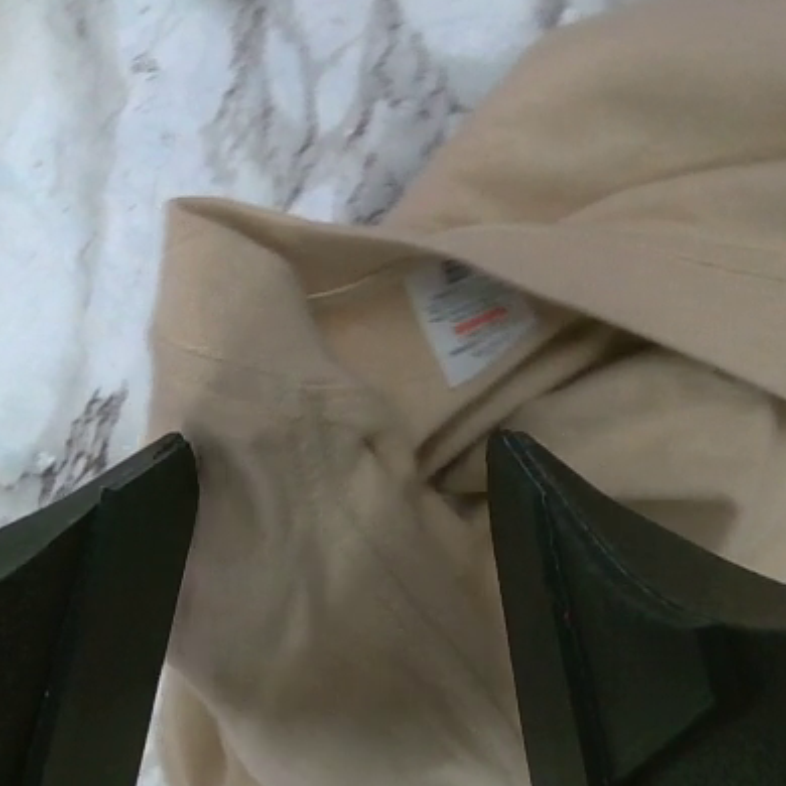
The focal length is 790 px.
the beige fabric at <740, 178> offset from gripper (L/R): 3 inches to the right.
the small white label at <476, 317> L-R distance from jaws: 1 inch to the right.
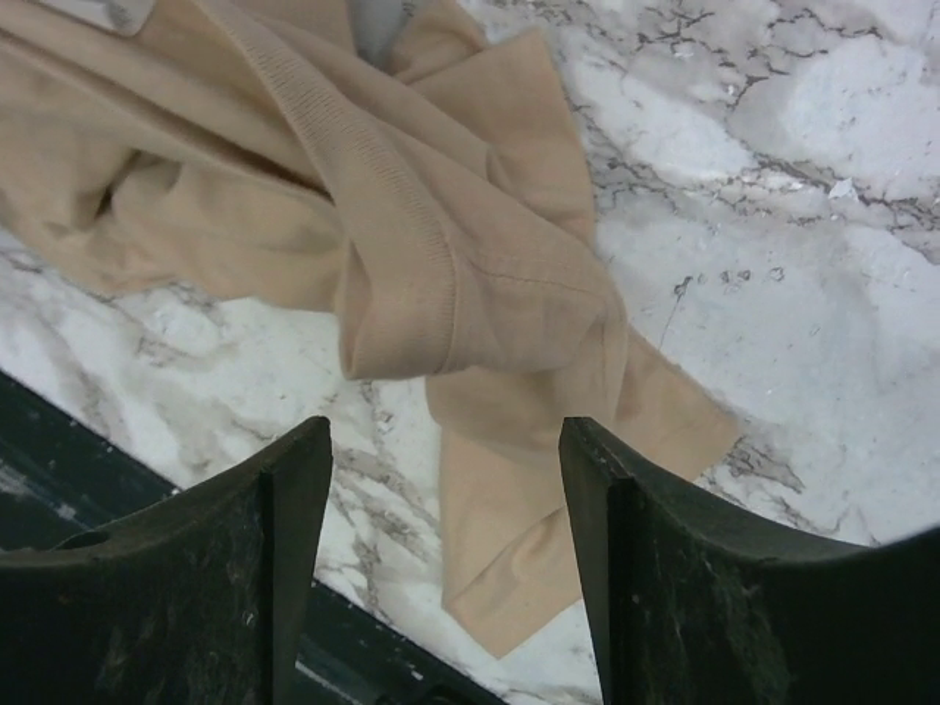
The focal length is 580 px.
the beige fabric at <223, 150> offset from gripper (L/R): 3 inches to the left.
